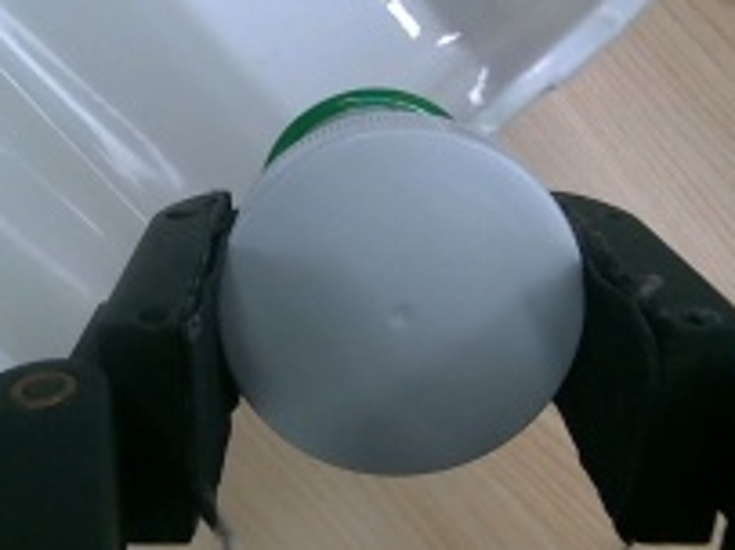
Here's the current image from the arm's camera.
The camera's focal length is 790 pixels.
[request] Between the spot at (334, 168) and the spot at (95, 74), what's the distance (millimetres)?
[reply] 216 millimetres
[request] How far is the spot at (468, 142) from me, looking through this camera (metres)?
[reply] 0.09 metres
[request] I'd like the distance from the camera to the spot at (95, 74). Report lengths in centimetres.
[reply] 27 centimetres
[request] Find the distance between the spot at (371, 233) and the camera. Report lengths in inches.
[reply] 3 inches
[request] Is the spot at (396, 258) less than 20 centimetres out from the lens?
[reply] yes
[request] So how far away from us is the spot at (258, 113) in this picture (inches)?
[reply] 11 inches
